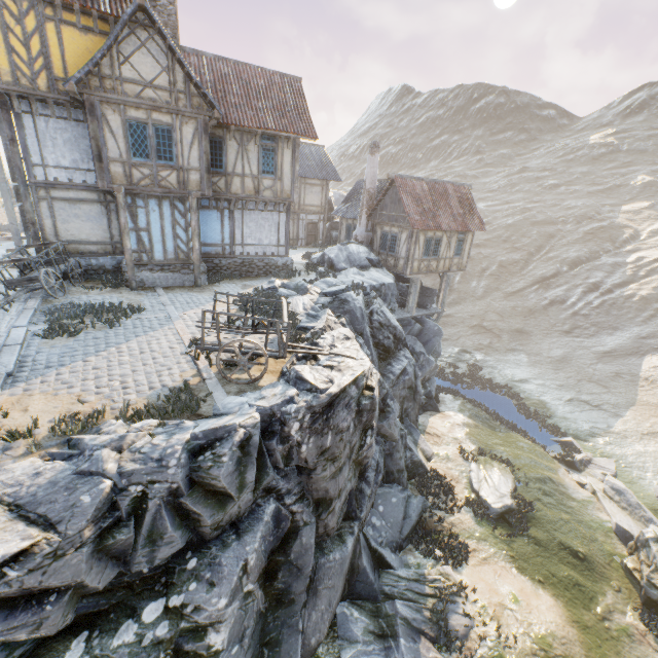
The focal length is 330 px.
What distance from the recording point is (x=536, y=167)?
75188 mm

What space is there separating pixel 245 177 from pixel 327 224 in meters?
17.5

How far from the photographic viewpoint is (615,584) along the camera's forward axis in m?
12.6

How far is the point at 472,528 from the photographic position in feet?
44.1

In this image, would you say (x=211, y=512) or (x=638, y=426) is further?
(x=638, y=426)

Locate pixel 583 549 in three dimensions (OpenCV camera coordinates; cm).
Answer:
(1046, 906, 1352)

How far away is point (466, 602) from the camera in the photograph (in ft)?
33.5

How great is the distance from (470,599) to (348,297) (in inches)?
459

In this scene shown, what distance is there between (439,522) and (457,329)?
27.4 m

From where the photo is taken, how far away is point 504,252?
48.2 meters

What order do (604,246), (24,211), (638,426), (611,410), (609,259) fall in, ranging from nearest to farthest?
(24,211)
(638,426)
(611,410)
(609,259)
(604,246)

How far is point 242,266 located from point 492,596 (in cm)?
1719

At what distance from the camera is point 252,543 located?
6.23 meters

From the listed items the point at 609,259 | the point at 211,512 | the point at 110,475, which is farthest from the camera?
the point at 609,259

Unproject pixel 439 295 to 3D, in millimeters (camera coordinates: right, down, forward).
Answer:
(8556, -2587, 25469)

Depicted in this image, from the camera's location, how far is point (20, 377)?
7430mm

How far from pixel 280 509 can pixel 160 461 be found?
2816 mm

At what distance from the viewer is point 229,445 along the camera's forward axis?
599 centimetres

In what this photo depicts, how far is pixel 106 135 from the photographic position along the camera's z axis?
39.7 feet

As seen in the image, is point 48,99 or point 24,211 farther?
point 24,211

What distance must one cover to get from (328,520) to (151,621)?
12.8ft

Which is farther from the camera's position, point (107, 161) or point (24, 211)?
point (24, 211)

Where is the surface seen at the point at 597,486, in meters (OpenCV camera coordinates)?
(14.47, 8.49, 17.70)
